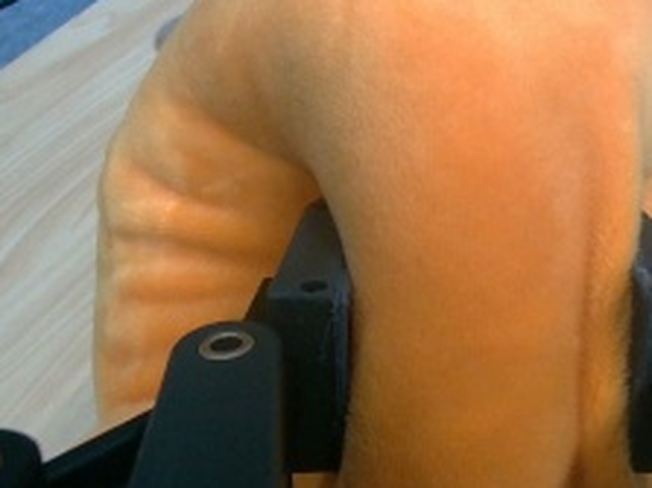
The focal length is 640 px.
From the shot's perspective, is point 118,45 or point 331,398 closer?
point 331,398

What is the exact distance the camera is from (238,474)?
0.057m

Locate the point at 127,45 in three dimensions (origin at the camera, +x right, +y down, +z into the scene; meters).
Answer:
(-0.133, -0.135, 0.447)

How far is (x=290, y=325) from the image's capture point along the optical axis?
8.1 centimetres

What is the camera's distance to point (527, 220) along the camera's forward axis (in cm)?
7.7

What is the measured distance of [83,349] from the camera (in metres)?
0.331

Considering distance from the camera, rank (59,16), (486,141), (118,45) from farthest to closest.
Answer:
(59,16)
(118,45)
(486,141)

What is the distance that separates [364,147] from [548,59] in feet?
0.085

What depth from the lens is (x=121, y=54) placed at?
443mm

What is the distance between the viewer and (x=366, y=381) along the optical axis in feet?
0.276

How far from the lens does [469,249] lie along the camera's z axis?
0.077 meters

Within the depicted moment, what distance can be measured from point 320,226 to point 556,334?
0.039 metres

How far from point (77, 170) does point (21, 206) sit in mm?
35

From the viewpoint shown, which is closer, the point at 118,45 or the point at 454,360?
the point at 454,360

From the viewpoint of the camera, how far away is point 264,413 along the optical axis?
0.212ft

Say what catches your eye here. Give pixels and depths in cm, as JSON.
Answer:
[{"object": "orange plush toy", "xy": [478, 147], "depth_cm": 7.6}]

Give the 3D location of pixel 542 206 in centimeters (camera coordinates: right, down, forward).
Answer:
(2.7, -0.5, 7.7)

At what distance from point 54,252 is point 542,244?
33.5cm
